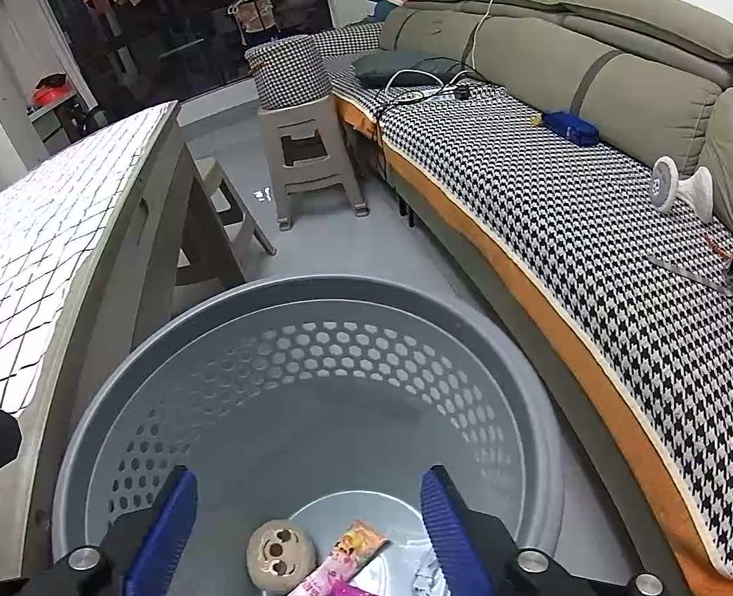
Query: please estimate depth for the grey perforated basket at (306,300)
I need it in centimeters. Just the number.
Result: 28.4
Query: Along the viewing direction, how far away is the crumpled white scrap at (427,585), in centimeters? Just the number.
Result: 32.4
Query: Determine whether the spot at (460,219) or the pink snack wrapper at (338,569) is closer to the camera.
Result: pink snack wrapper at (338,569)
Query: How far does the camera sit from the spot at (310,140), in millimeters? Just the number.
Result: 1614
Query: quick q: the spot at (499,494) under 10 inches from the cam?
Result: Yes.
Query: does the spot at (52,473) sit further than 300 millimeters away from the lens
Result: No.
